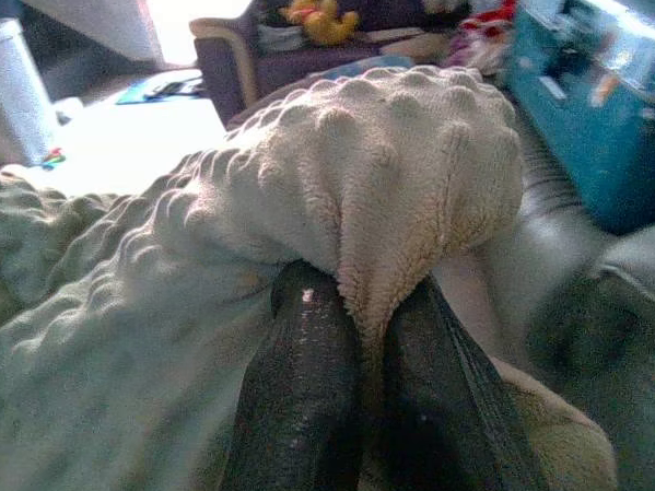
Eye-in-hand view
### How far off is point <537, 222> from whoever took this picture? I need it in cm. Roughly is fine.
65 centimeters

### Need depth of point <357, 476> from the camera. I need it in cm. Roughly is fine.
6 centimeters

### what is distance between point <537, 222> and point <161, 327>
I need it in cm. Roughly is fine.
65 centimeters

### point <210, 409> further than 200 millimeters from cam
No

